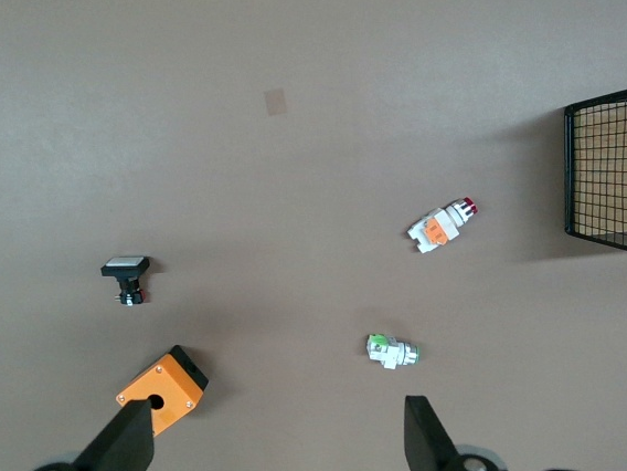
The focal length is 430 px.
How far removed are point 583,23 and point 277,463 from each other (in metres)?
0.685

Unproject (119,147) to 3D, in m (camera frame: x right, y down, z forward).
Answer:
(-0.244, -0.110, 0.535)

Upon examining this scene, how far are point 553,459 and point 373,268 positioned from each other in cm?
37.7

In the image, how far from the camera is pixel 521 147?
20.65 inches

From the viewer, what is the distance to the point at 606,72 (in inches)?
20.01

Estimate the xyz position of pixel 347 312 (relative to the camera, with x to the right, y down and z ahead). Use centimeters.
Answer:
(4.4, 10.1, 56.3)

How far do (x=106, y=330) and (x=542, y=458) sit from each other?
2.071ft

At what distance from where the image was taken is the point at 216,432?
59.7cm

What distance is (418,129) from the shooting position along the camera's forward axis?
52.4cm

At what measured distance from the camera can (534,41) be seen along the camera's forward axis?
505 mm

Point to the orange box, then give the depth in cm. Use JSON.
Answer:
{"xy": [180, 388], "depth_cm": 51.4}

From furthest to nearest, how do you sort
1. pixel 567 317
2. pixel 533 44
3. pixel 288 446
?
1. pixel 288 446
2. pixel 567 317
3. pixel 533 44

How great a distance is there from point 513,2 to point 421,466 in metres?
0.540

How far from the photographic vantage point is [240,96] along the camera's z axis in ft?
1.713

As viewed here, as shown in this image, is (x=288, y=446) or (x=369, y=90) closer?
(x=369, y=90)

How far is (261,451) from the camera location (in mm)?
601

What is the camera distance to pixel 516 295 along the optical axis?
554mm

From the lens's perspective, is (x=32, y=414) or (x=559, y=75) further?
(x=32, y=414)
